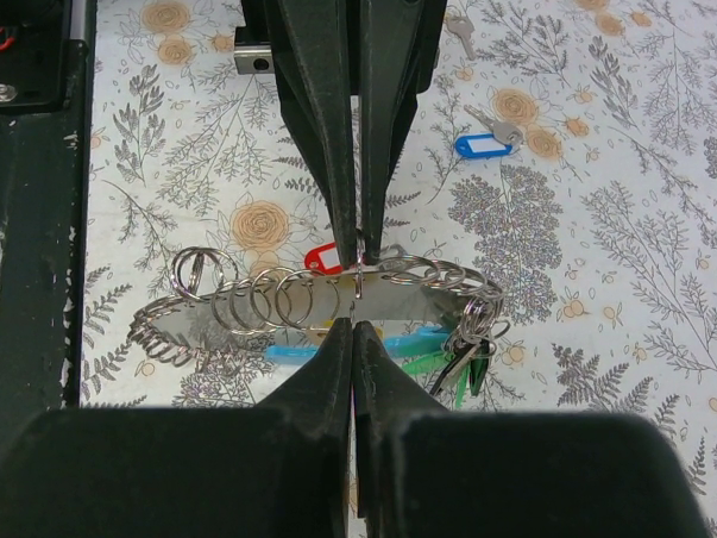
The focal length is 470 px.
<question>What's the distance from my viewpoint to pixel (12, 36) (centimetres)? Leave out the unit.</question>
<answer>34.2</answer>
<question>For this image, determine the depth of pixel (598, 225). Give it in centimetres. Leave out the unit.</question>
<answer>35.3</answer>
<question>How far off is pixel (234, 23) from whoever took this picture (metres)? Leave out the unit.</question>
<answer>0.391</answer>
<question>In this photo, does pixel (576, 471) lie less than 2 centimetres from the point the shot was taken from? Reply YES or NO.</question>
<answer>NO</answer>
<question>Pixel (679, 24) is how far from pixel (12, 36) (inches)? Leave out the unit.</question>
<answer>23.3</answer>
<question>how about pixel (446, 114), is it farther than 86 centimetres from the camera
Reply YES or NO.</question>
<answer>NO</answer>
